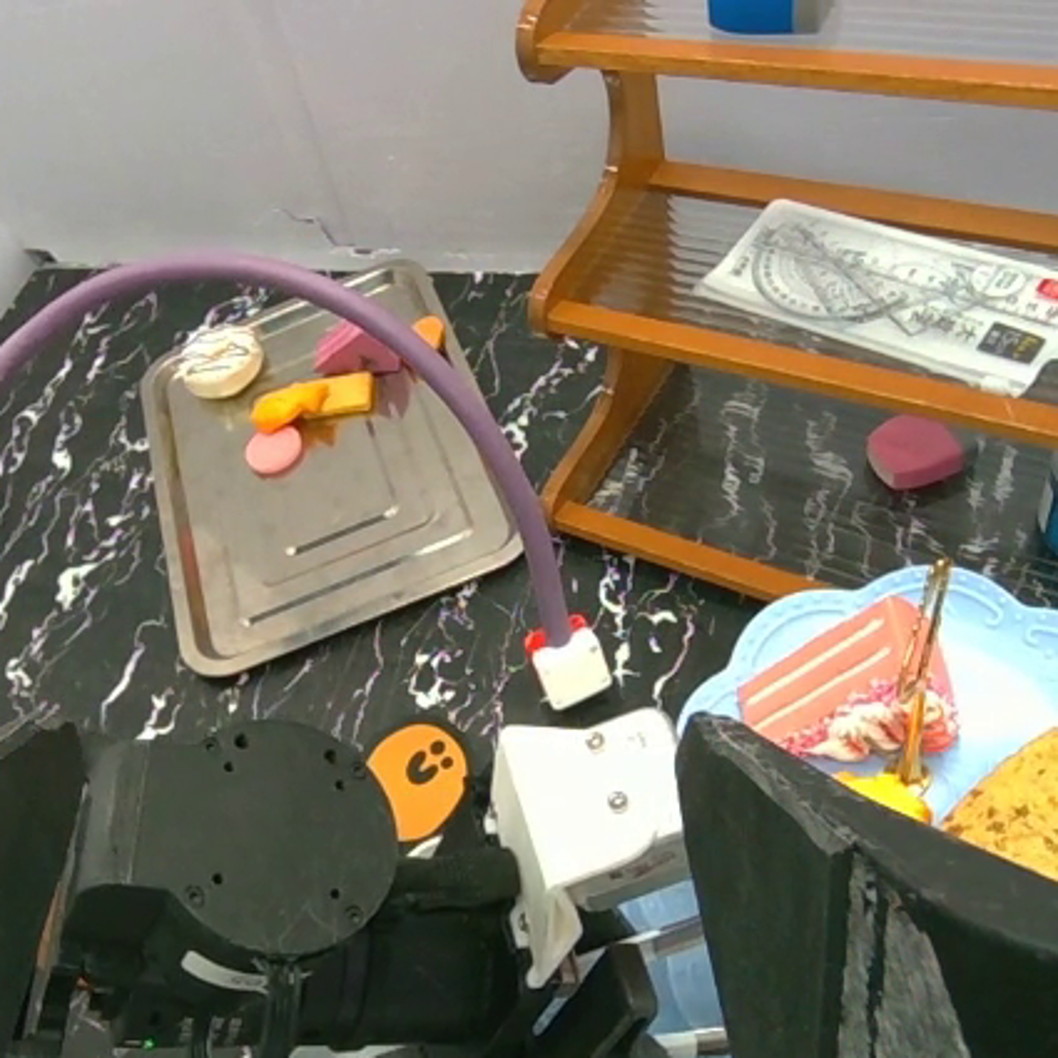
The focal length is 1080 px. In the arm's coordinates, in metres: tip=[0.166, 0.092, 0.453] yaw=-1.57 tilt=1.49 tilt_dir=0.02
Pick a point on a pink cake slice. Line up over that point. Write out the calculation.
Pink cake slice: at (825, 710)
Spot straight below the gripper: (602, 1053)
Error right in the image ~ 0.082 m
Error up in the image ~ 0.105 m
Image right, in the arm's axes = (cos(yaw), sin(yaw)) = (cos(-1.57), sin(-1.57)) = (0.001, -1.000)
Image up, in the arm's axes = (-sin(yaw), cos(yaw)) = (1.000, 0.001)
Move = error right * image right + error up * image up = 0.082 * (0.001, -1.000) + 0.105 * (1.000, 0.001) = (0.105, -0.082) m
Goal = tip + move = (0.166, 0.092) + (0.105, -0.082) = (0.271, 0.010) m
Length of the move = sqrt(0.105**2 + (-0.082)**2) = 0.133 m
Lined up before the move (within 0.02 m)? 0.133 >= 0.02, so no
